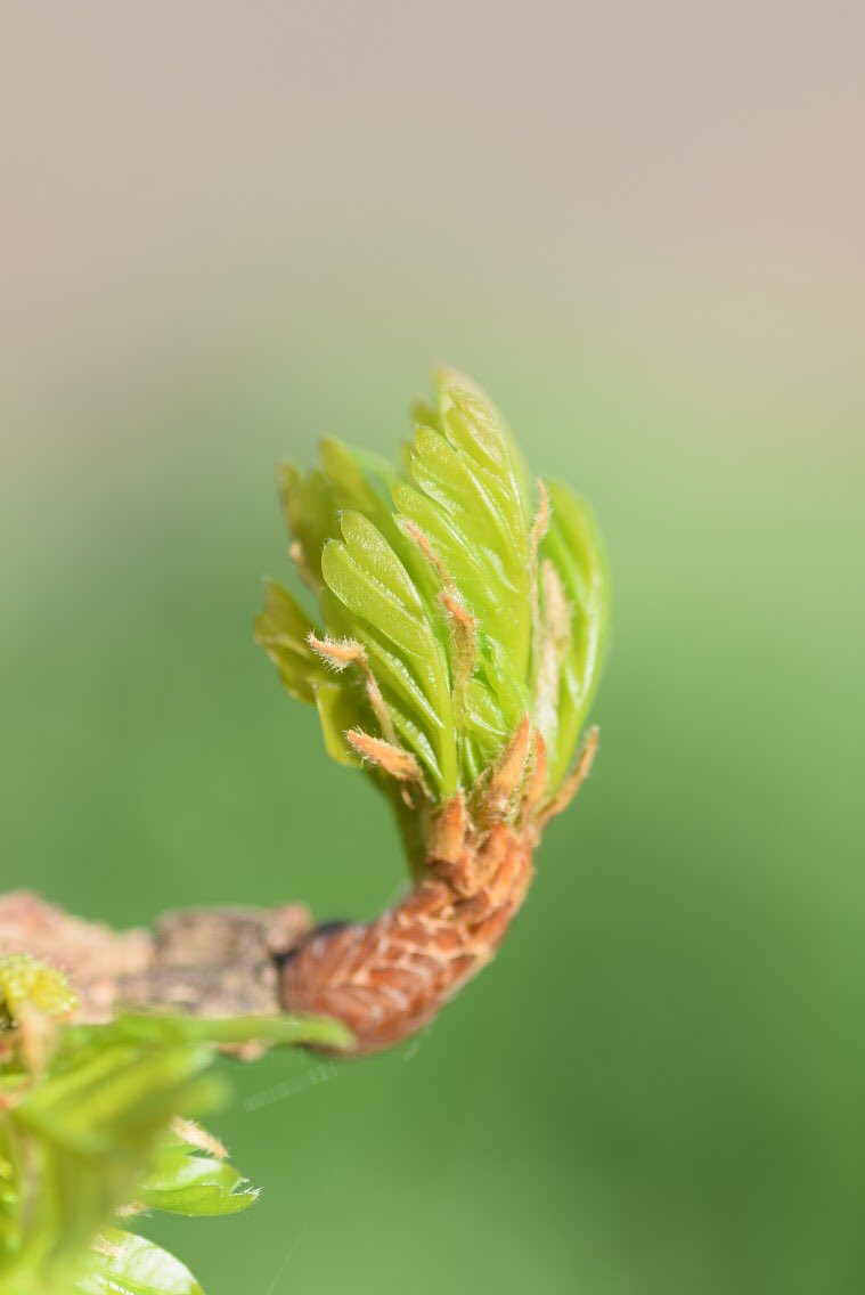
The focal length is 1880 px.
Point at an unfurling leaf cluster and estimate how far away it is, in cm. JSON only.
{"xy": [439, 603], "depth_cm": 5.2}
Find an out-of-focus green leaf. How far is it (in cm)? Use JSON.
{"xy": [193, 1186], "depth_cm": 4.8}
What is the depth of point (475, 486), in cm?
5.1
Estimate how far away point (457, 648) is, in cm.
5.2
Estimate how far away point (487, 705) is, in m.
0.054
